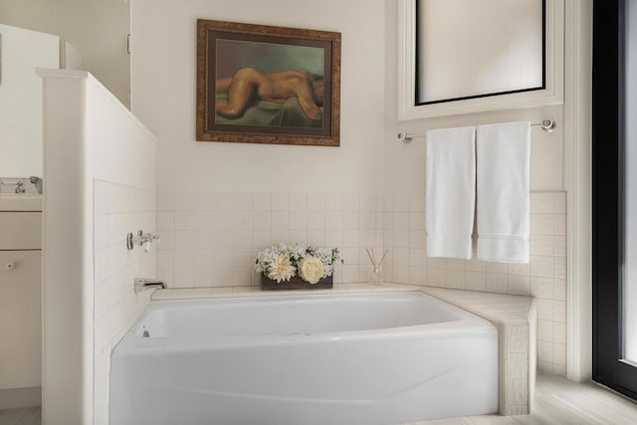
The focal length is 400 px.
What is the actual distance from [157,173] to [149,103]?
42cm

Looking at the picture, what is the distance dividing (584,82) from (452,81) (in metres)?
0.70

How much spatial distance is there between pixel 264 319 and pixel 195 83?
1465 millimetres

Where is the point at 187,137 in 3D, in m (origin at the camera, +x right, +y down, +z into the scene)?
(-0.79, -0.45, 2.40)

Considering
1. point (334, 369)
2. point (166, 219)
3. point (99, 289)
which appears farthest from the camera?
point (166, 219)

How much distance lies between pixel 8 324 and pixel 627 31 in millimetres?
3129

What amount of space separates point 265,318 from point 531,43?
6.98 ft

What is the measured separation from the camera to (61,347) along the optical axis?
1.18 meters

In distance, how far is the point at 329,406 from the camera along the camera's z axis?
1.56m

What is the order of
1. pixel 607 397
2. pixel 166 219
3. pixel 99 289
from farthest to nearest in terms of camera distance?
pixel 166 219 > pixel 607 397 > pixel 99 289

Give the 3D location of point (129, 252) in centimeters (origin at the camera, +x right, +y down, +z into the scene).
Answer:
(-82, 17, 171)

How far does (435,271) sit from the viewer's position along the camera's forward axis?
2490 millimetres

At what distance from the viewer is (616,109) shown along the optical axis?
1.92m

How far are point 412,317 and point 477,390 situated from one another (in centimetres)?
62

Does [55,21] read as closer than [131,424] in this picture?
No

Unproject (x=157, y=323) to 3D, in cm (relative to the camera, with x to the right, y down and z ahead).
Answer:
(-80, 56, 198)

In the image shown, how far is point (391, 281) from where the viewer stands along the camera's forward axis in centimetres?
263

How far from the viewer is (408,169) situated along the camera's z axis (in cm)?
258

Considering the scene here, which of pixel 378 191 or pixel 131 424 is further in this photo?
pixel 378 191

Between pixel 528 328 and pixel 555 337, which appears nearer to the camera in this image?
pixel 528 328

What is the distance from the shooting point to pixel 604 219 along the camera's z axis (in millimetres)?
1975

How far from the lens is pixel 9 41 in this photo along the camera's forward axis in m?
2.03

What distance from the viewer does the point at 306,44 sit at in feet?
8.35
